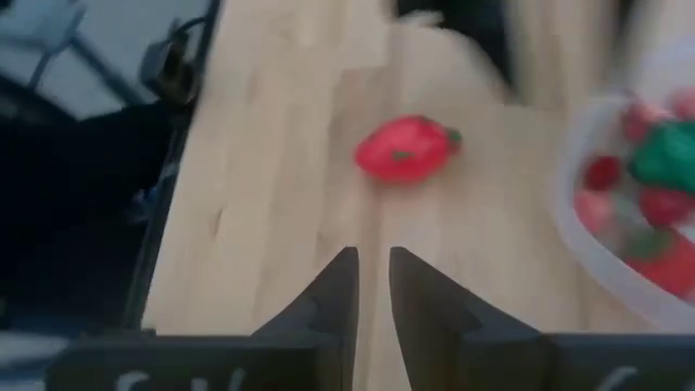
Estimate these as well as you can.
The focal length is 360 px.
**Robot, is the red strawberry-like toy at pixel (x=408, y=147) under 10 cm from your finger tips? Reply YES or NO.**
NO

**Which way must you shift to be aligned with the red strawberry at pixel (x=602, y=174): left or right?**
right

